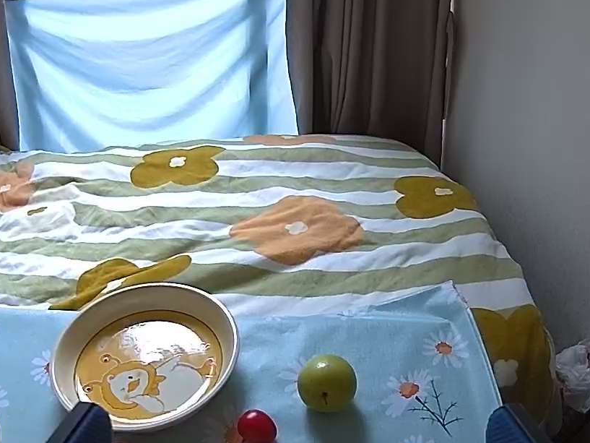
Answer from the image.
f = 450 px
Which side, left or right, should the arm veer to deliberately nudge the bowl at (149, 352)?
left
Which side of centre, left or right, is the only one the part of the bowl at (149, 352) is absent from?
right
